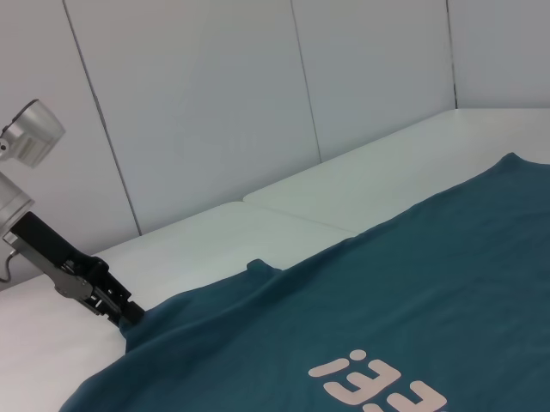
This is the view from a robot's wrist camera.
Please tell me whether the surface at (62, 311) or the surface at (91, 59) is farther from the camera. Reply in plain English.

Farther: the surface at (91, 59)

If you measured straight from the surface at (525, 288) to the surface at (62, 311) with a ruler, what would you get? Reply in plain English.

52.1 centimeters

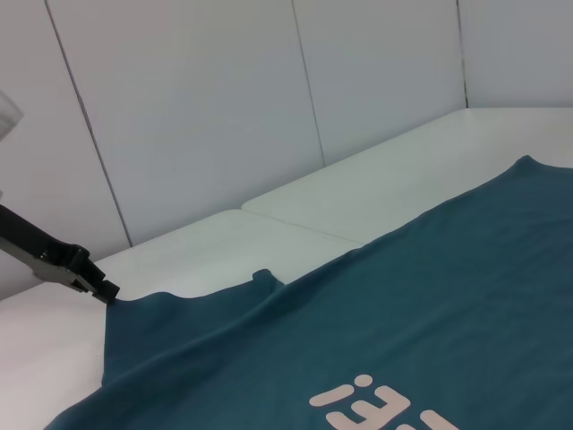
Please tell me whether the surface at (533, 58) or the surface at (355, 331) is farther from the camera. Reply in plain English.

Farther: the surface at (533, 58)

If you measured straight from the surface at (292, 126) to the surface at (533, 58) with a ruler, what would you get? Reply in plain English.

46.9 centimeters

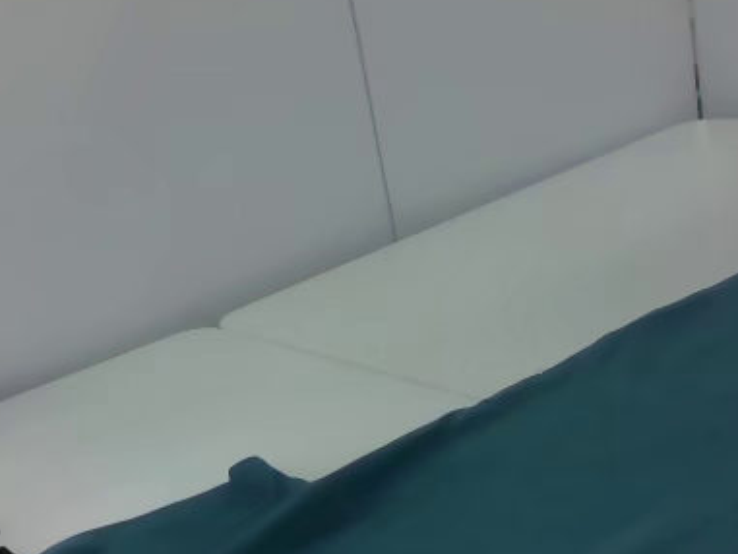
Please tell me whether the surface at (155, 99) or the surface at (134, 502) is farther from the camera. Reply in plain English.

Farther: the surface at (155, 99)

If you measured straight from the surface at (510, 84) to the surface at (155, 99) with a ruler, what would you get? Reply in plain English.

35.7 centimeters

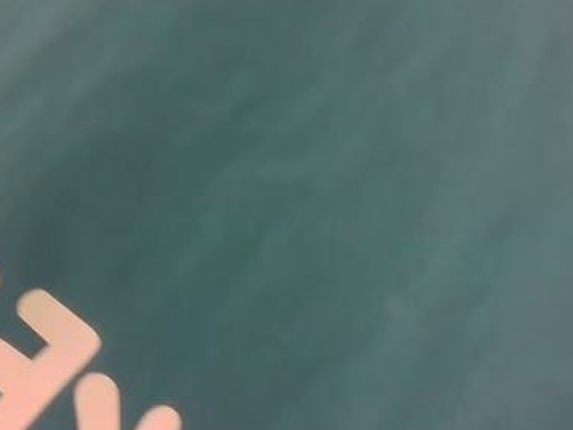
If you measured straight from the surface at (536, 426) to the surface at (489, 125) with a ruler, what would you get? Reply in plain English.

11.1 centimeters

